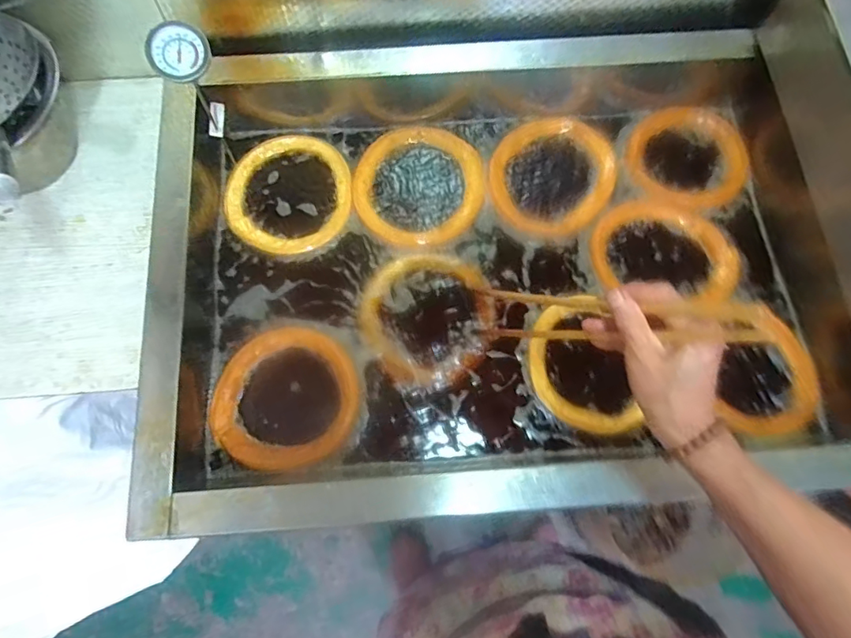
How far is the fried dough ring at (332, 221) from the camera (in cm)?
71.5
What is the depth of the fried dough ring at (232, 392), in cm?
62.5
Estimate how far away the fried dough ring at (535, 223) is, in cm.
71.7
